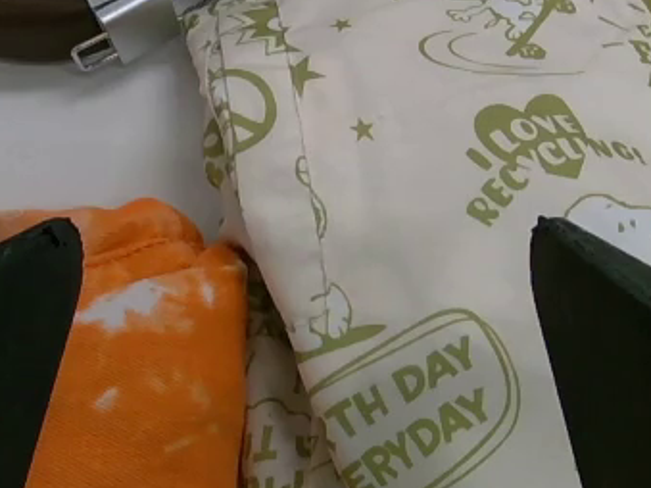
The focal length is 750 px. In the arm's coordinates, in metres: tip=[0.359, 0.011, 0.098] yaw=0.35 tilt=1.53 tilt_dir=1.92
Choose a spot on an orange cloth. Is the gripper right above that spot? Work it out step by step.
Orange cloth: pixel (123, 446)
Spot straight below the gripper: (302, 327)
Gap right in the image ≈ -0.040 m
Gap up in the image ≈ -0.028 m
Image right, in the arm's axes = (cos(yaw), sin(yaw)) = (cos(0.35), sin(0.35)) = (0.939, 0.343)
Image up, in the arm's axes = (-sin(yaw), cos(yaw)) = (-0.343, 0.939)
Move = gap right × image right + gap up × image up = -0.040 × (0.939, 0.343) + (-0.028) × (-0.343, 0.939) = (-0.028, -0.040) m
New position = tip + move = (0.359, 0.011) + (-0.028, -0.040) = (0.331, -0.029) m
Distance to move = √((-0.028)² + (-0.040)²) = 0.049 m
Lined up (within 0.02 m)? 0.049 ≥ 0.02, so no
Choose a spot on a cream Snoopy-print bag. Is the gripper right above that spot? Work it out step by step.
Cream Snoopy-print bag: pixel (557, 181)
Spot straight below the gripper: (302, 327)
Gap right in the image ≈ 0.070 m
Gap up in the image ≈ 0.040 m
Image right, in the arm's axes = (cos(yaw), sin(yaw)) = (cos(0.35), sin(0.35)) = (0.939, 0.343)
Image up, in the arm's axes = (-sin(yaw), cos(yaw)) = (-0.343, 0.939)
Move = gap right × image right + gap up × image up = 0.070 × (0.939, 0.343) + 0.040 × (-0.343, 0.939) = (0.052, 0.062) m
New position = tip + move = (0.359, 0.011) + (0.052, 0.062) = (0.411, 0.073) m
Distance to move = √(0.052² + 0.062²) = 0.081 m
Lined up (within 0.02 m)? 0.081 ≥ 0.02, so no
